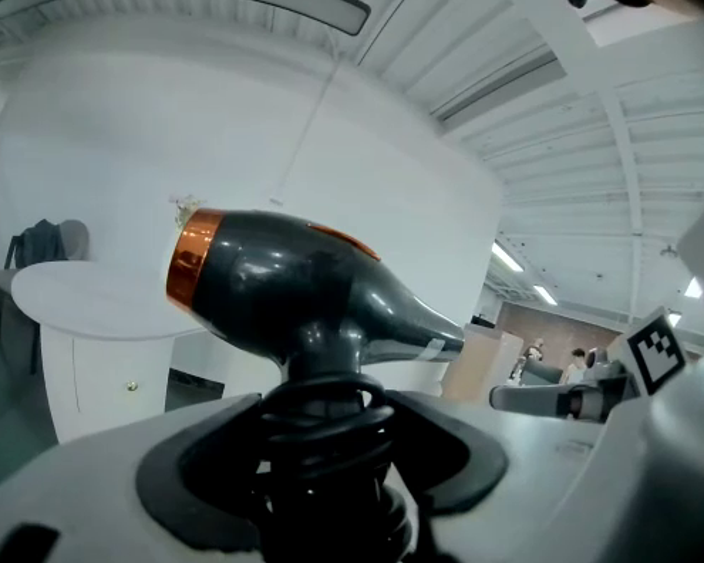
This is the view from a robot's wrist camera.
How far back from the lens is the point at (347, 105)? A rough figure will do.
It's about 131 centimeters away.
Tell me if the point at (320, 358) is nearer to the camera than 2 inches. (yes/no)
no
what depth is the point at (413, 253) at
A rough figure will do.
It's 165 centimeters away.
